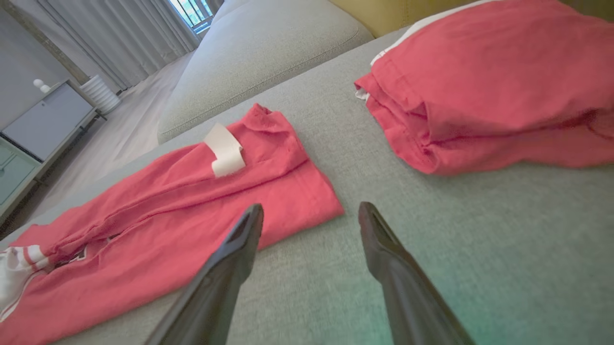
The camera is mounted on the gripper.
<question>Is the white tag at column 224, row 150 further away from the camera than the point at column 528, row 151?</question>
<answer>yes</answer>
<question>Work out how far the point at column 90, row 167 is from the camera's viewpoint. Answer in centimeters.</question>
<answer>167</answer>
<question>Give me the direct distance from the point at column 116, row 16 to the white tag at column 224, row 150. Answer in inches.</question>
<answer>154</answer>
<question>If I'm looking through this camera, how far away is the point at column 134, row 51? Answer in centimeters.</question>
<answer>297</answer>
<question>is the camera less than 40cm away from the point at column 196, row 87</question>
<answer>no</answer>
